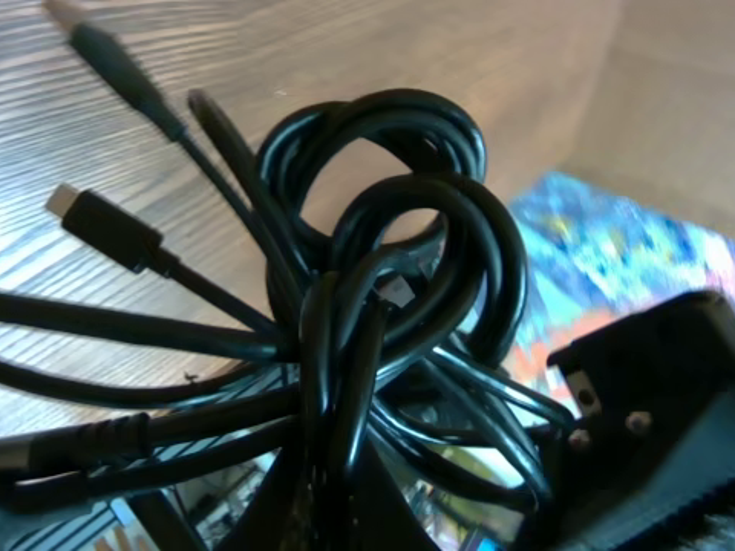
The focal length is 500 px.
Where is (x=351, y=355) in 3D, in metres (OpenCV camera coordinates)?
(-0.003, 0.014, 0.086)

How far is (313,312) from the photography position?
0.087 metres

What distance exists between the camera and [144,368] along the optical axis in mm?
345

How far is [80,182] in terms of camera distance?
0.246m

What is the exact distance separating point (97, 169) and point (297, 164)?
0.184m

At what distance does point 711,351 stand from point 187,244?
0.915ft

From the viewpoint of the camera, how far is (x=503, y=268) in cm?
11.1

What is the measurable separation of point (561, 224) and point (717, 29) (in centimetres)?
38.3

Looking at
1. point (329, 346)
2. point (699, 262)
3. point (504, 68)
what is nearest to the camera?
point (329, 346)

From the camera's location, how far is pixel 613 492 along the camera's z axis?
0.127m

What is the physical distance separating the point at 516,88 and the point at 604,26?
0.216 m

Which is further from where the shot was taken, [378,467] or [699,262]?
[699,262]

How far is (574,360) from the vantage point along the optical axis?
193 mm

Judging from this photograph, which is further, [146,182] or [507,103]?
[507,103]

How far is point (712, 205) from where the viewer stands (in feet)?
2.469

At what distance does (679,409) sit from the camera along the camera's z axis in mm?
143

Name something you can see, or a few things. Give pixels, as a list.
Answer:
- cables (380,262)

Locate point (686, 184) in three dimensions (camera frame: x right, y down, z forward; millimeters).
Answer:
(471, -135, 761)
